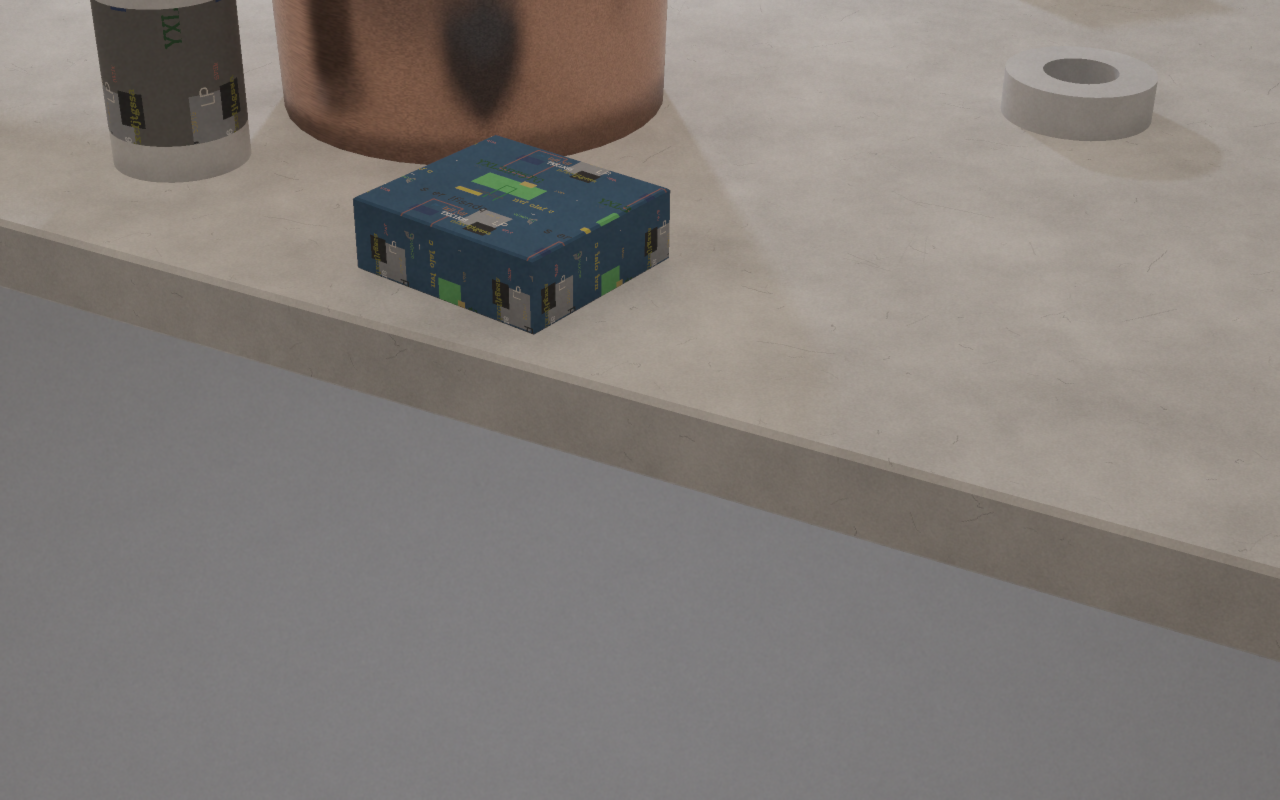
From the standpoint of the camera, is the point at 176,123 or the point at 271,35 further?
the point at 271,35

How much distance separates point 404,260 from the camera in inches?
25.02

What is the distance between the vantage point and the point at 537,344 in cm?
60.6

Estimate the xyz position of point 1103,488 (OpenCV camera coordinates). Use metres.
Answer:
(0.134, 0.026, 0.533)

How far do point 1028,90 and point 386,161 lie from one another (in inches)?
10.51

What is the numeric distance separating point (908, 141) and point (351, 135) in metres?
0.228

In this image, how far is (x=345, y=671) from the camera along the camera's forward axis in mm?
1749

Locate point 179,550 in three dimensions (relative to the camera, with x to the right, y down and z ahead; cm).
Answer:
(-48.0, 15.7, 192.0)

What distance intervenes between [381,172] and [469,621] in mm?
1134

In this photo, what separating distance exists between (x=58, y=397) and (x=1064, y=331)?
1784 mm

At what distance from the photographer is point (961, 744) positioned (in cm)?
166.6

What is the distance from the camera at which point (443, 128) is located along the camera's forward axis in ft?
2.385

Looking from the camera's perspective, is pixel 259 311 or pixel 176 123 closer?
pixel 259 311

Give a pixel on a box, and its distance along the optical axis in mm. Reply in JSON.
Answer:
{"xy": [512, 231], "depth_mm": 616}

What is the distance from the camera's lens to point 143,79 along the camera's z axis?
0.697m

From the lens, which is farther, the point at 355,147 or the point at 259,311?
the point at 355,147

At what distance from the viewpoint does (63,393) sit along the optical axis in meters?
2.202

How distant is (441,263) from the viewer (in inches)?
24.58
